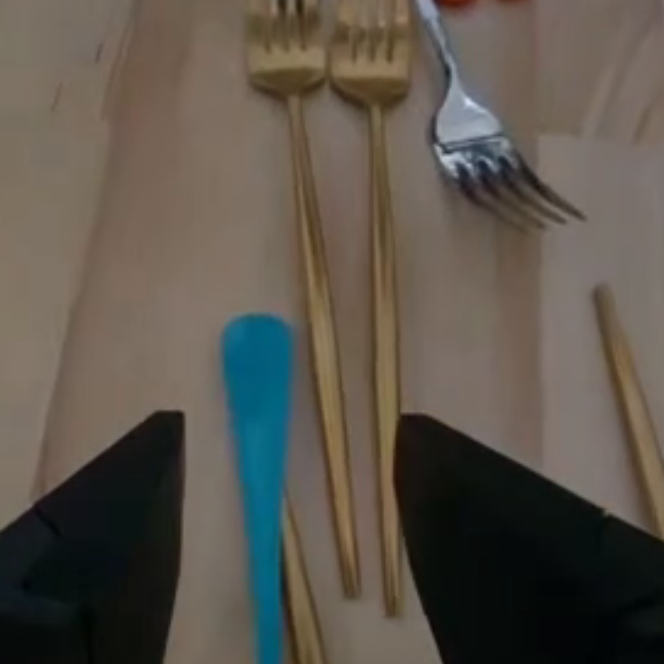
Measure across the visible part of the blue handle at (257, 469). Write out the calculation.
Actual size ≈ 9.2 cm
Edges: (257, 316), (257, 655)
Size in pixels = 655 − 316 = 339 px
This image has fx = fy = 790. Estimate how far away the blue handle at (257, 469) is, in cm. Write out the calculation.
Depth = focal length × actual size / size in pixels = 790 × 9.2 / 339 = 21.4 cm
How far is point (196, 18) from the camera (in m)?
0.277
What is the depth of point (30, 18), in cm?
27.7
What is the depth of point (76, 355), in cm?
23.1
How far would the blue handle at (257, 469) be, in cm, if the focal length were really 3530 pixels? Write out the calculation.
Depth = focal length × actual size / size in pixels = 3530 × 9.2 / 339 = 95.8 cm
